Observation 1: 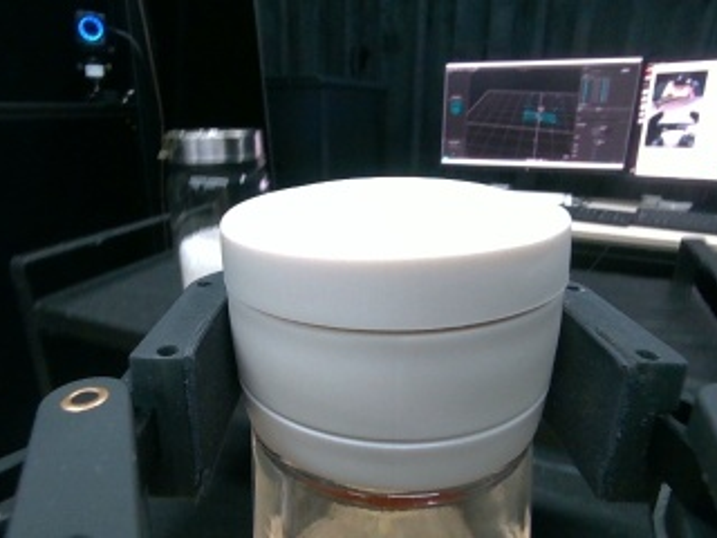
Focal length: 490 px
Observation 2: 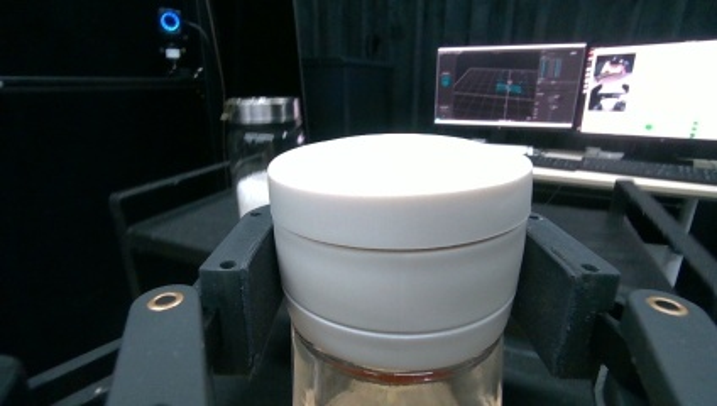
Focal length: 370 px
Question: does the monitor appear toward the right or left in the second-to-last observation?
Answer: right

